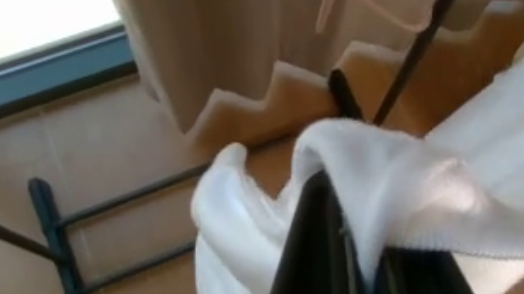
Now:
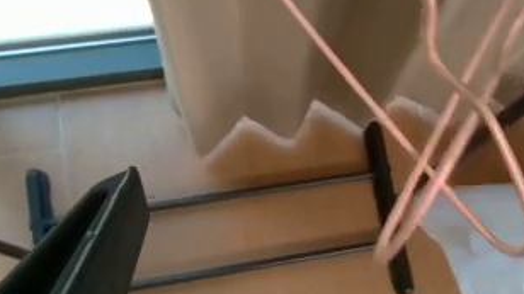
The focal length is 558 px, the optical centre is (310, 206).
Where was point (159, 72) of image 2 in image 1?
[131, 66]
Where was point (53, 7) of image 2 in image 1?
[18, 24]
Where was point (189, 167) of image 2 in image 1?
[175, 147]
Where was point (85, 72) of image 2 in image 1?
[60, 80]
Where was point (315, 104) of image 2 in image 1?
[278, 64]
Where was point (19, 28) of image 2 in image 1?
out of view
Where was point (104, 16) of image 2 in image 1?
[66, 23]
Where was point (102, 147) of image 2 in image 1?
[91, 146]
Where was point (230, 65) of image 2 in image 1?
[192, 34]
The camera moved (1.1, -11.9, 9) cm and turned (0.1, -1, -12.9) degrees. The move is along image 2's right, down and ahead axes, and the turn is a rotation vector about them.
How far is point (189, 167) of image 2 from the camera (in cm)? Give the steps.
Match in image 1: (175, 147)
Lens distortion: small
Without the rotation = (175, 147) rotated by (-0.1, 1, 12.9) degrees = (202, 121)
Disparity in y = 121 - 167 = -46 px
Pixels from centre = 121 - 206 = -85 px
Depth = (focal length * move down - pixels from centre * move ahead) / disparity = (558 * (-11.9) - (-85) * 9) / (-46) = (-6640.2 - (-765)) / (-46) = -5875.2 / (-46) = 127.7 cm
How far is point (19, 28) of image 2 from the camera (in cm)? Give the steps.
Match in image 1: out of view, so can't triangulate
Estimated depth: about 115.2 cm
